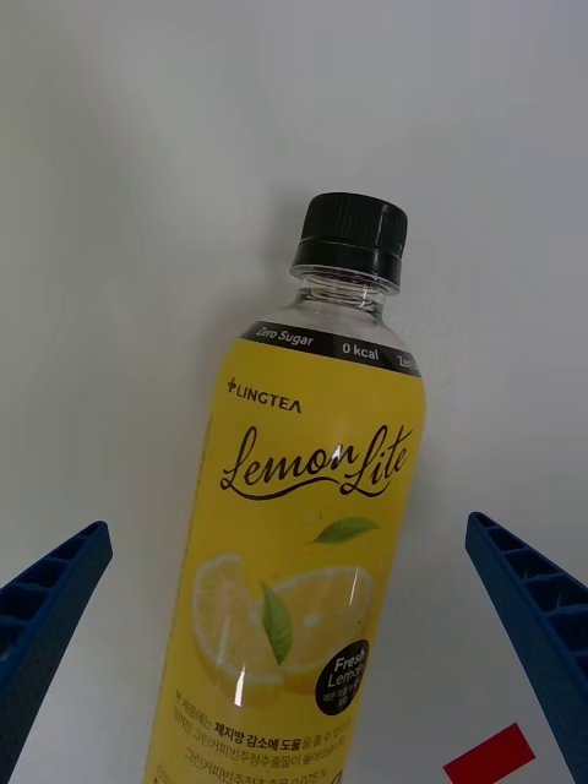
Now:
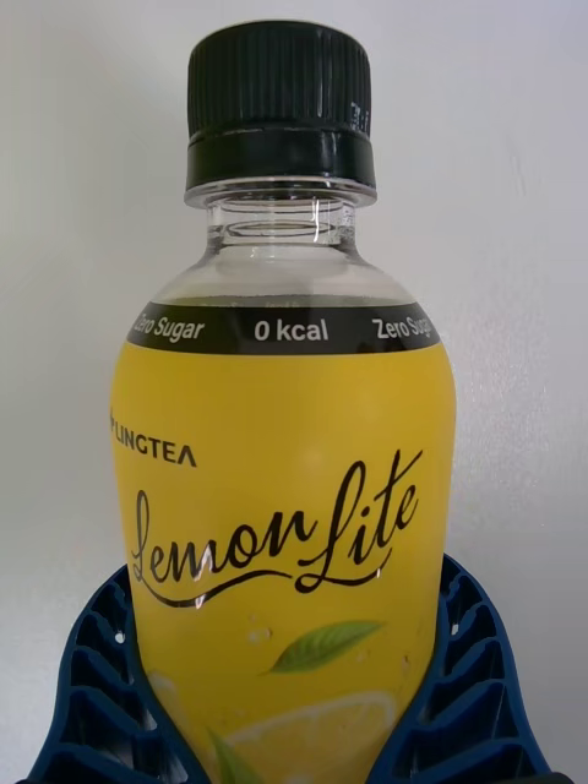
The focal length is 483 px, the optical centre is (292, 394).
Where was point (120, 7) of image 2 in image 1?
out of view
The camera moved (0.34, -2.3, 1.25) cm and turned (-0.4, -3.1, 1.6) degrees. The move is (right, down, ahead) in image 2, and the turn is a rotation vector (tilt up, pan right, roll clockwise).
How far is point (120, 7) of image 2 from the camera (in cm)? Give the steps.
In image 1: out of view, so can't triangulate
Depth ~ 15.2 cm
